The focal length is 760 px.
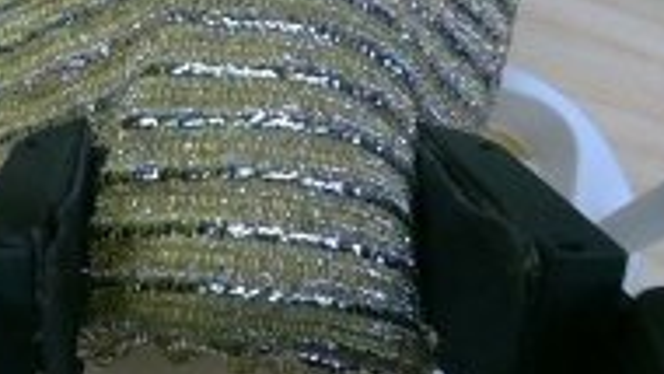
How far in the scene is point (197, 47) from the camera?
92mm

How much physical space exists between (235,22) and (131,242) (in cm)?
3.0

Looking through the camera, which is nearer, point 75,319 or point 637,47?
point 75,319

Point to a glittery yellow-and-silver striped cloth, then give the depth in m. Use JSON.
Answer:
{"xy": [197, 47], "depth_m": 0.092}

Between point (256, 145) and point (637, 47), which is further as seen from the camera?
point (637, 47)

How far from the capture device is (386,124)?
3.78 inches

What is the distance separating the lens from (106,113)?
3.68 inches

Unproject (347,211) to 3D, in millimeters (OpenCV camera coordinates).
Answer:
(1, 3, 90)

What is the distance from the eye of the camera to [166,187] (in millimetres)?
87

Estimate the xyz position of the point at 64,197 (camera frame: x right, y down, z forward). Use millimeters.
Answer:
(-28, 1, 78)

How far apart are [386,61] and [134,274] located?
42 mm

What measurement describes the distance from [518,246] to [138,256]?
0.132ft

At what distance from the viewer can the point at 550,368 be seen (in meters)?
0.079

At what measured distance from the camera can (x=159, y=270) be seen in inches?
3.33

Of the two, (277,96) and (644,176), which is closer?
(277,96)

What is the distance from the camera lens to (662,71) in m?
0.205

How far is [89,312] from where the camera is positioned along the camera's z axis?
8.6 centimetres

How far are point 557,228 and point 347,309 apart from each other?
0.024 m
